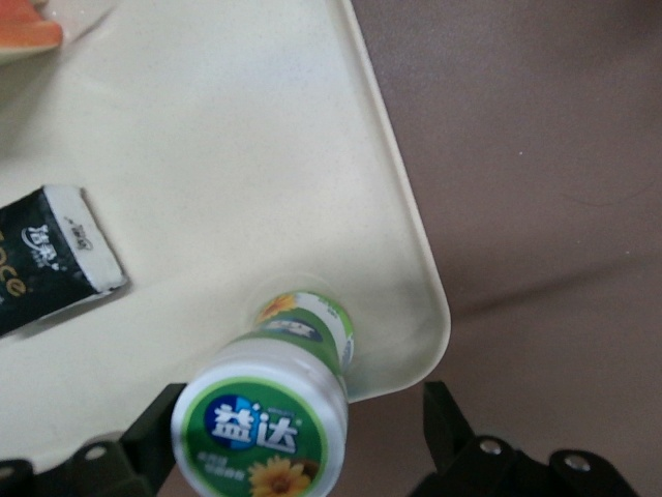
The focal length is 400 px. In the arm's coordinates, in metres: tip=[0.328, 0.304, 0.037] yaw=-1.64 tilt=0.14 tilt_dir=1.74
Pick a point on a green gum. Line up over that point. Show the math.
Green gum: pixel (271, 409)
Spot straight below the gripper: (310, 386)
Gap right in the image ~ -0.004 m
Gap up in the image ~ 0.013 m, after correcting for the viewing angle (in raw pixels, the point is below the landing spot)
Image right, in the arm's axes = (cos(yaw), sin(yaw)) = (cos(-1.64), sin(-1.64)) = (-0.069, -0.998)
Image up, in the arm's axes = (-sin(yaw), cos(yaw)) = (0.998, -0.069)
Move = gap right * image right + gap up * image up = -0.004 * (-0.069, -0.998) + 0.013 * (0.998, -0.069) = (0.013, 0.003) m
Target = tip + move = (0.328, 0.304) + (0.013, 0.003) = (0.341, 0.307) m
Distance to move = sqrt(0.013**2 + 0.003**2) = 0.013 m
Lined up before moving (within 0.02 m)? 0.013 < 0.02, so yes
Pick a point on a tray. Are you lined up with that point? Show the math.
Tray: pixel (259, 155)
Spot straight below the gripper: (310, 386)
Gap right in the image ~ -0.030 m
Gap up in the image ~ 0.091 m
Image right, in the arm's axes = (cos(yaw), sin(yaw)) = (cos(-1.64), sin(-1.64)) = (-0.069, -0.998)
Image up, in the arm's axes = (-sin(yaw), cos(yaw)) = (0.998, -0.069)
Move = gap right * image right + gap up * image up = -0.030 * (-0.069, -0.998) + 0.091 * (0.998, -0.069) = (0.093, 0.024) m
Target = tip + move = (0.328, 0.304) + (0.093, 0.024) = (0.421, 0.328) m
Distance to move = sqrt(0.093**2 + 0.024**2) = 0.096 m
Lined up (within 0.02 m)? 0.096 >= 0.02, so no
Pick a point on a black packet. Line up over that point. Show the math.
Black packet: pixel (46, 259)
Spot straight below the gripper: (310, 386)
Gap right in the image ~ -0.123 m
Gap up in the image ~ 0.048 m
Image right, in the arm's axes = (cos(yaw), sin(yaw)) = (cos(-1.64), sin(-1.64)) = (-0.069, -0.998)
Image up, in the arm's axes = (-sin(yaw), cos(yaw)) = (0.998, -0.069)
Move = gap right * image right + gap up * image up = -0.123 * (-0.069, -0.998) + 0.048 * (0.998, -0.069) = (0.056, 0.119) m
Target = tip + move = (0.328, 0.304) + (0.056, 0.119) = (0.384, 0.423) m
Distance to move = sqrt(0.056**2 + 0.119**2) = 0.132 m
Lined up before moving (within 0.02 m)? 0.132 >= 0.02, so no
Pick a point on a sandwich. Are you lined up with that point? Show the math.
Sandwich: pixel (26, 26)
Spot straight below the gripper: (310, 386)
Gap right in the image ~ -0.125 m
Gap up in the image ~ 0.149 m
Image right, in the arm's axes = (cos(yaw), sin(yaw)) = (cos(-1.64), sin(-1.64)) = (-0.069, -0.998)
Image up, in the arm's axes = (-sin(yaw), cos(yaw)) = (0.998, -0.069)
Move = gap right * image right + gap up * image up = -0.125 * (-0.069, -0.998) + 0.149 * (0.998, -0.069) = (0.157, 0.114) m
Target = tip + move = (0.328, 0.304) + (0.157, 0.114) = (0.485, 0.418) m
Distance to move = sqrt(0.157**2 + 0.114**2) = 0.194 m
Lined up (within 0.02 m)? 0.194 >= 0.02, so no
